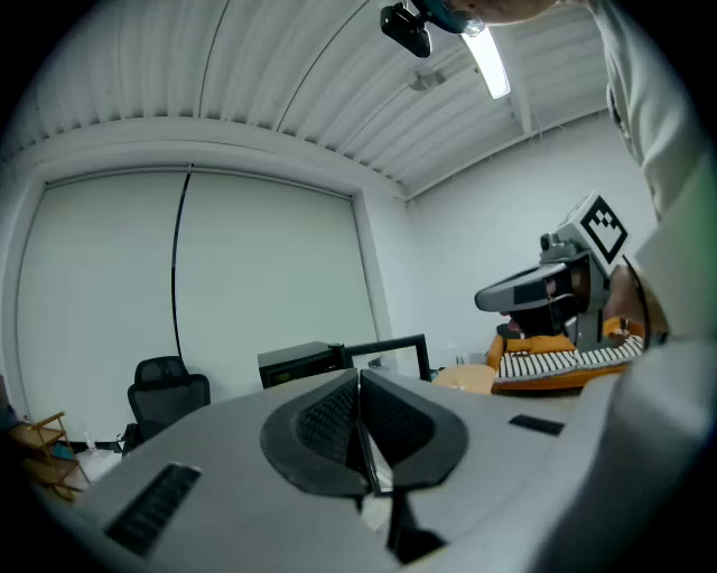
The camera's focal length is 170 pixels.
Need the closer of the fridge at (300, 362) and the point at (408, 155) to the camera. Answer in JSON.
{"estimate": "fridge at (300, 362)"}
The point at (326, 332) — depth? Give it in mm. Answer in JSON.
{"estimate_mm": 1532}
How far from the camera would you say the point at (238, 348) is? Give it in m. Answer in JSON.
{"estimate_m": 1.05}
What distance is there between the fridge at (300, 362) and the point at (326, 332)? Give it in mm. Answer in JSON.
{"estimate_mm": 832}
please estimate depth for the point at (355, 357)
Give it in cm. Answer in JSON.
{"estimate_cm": 78}
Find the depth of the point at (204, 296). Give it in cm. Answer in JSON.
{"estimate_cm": 97}
